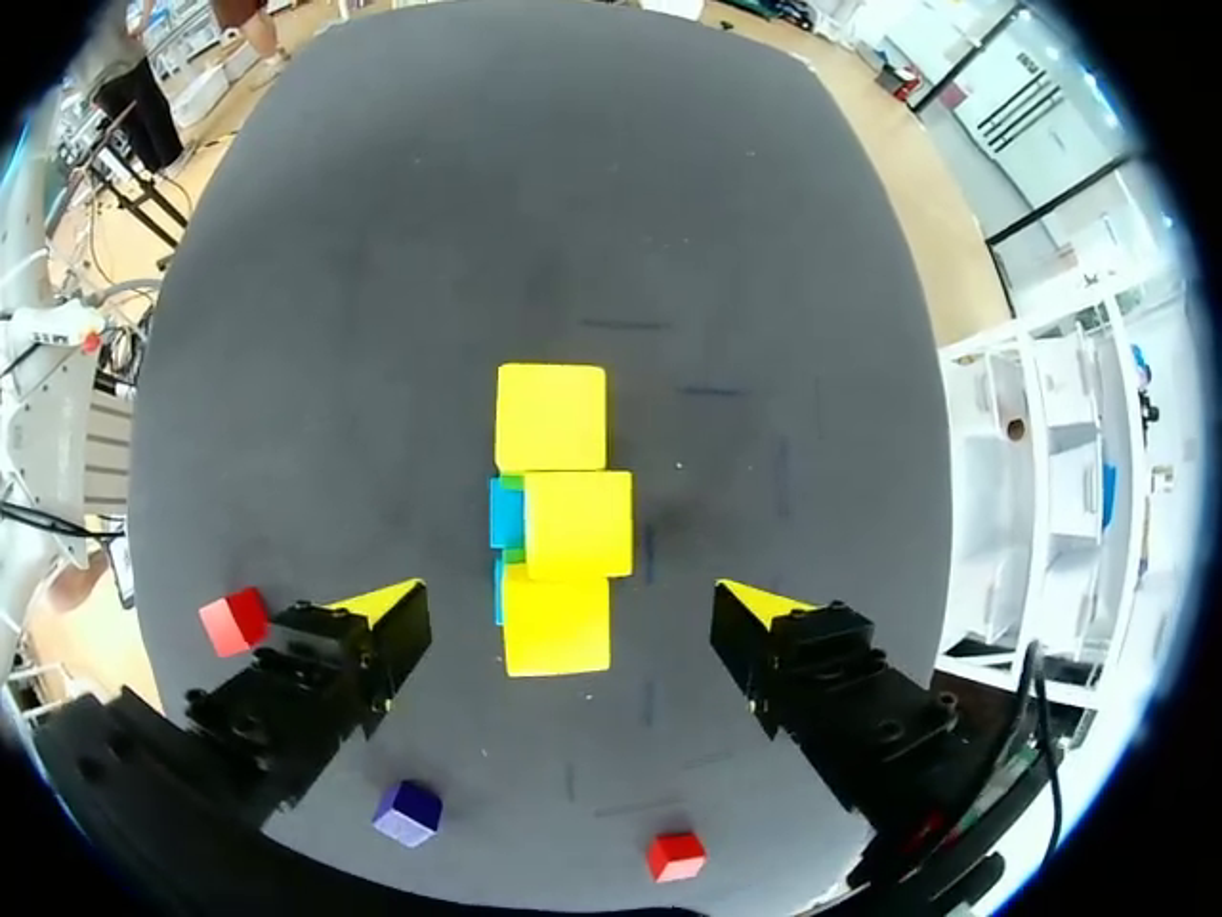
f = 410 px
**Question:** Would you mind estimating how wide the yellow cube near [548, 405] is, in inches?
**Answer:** 1.2 inches

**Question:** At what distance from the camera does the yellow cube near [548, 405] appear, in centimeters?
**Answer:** 11.3 centimeters

